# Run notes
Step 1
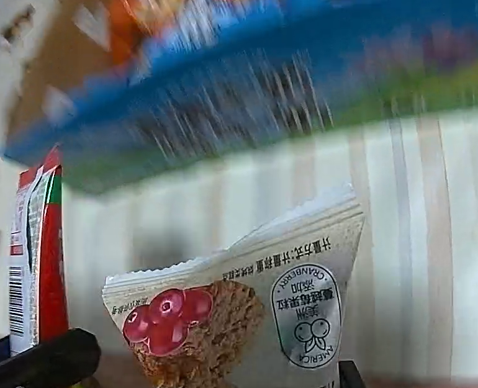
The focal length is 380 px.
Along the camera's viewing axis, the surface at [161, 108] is 22.5 cm out.
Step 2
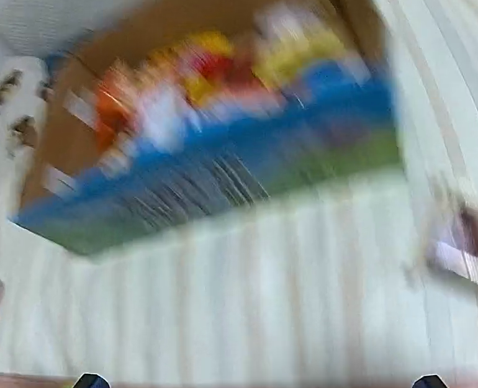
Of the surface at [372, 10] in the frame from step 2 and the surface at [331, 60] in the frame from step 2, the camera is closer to the surface at [372, 10] in the frame from step 2.
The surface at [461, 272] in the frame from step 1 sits 19.6 cm from the camera.
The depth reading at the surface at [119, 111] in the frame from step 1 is 22.6 cm.
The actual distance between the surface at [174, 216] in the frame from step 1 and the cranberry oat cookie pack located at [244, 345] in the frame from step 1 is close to 22.7 cm.
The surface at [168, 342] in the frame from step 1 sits 9.0 cm from the camera.
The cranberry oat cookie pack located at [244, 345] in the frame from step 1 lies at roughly 8.9 cm from the camera.
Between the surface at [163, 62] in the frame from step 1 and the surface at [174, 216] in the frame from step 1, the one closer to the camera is the surface at [163, 62] in the frame from step 1.
